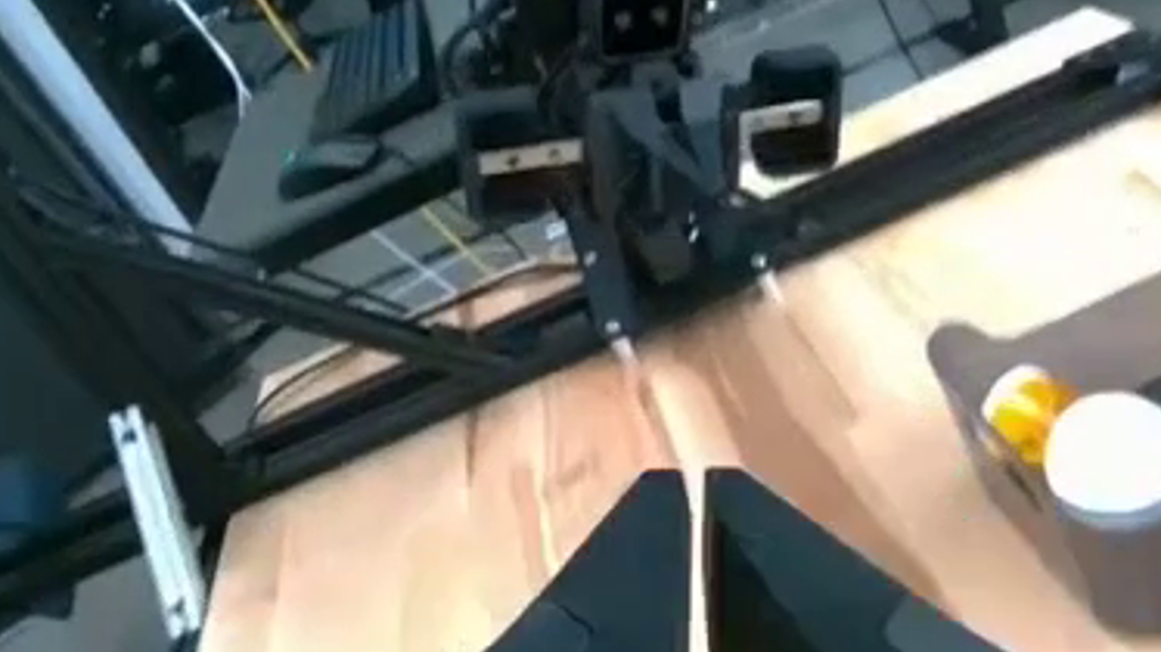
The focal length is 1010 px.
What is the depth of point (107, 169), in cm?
325.5
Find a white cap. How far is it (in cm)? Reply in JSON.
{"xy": [1119, 454], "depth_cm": 34.8}
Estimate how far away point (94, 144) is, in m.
3.246
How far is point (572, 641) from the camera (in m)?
0.067
